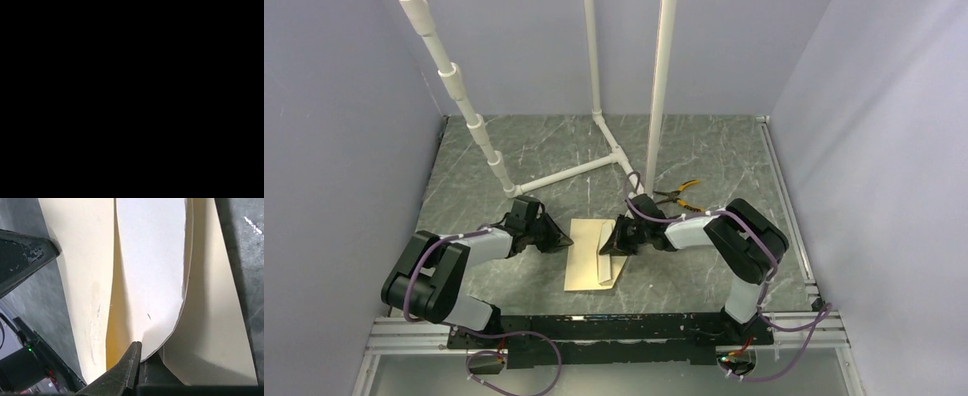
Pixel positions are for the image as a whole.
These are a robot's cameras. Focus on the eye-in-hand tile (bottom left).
the depth at the envelope near (215, 322)?
98 millimeters

Say the depth of the pale sheet near (153, 248).
104 millimeters

Along the viewing direction, how far away is the spot at pixel (66, 254)?
185 millimeters

Distance from camera to the spot at pixel (184, 244): does it exceed 200 millimeters?
no

Quick one: the spot at pixel (253, 223) nearer the lens than the spot at pixel (94, 287)?
yes

what is distance of the spot at pixel (261, 338) to the camera
86 millimeters

Please report the distance between the lens and the spot at pixel (238, 316).
89 millimeters

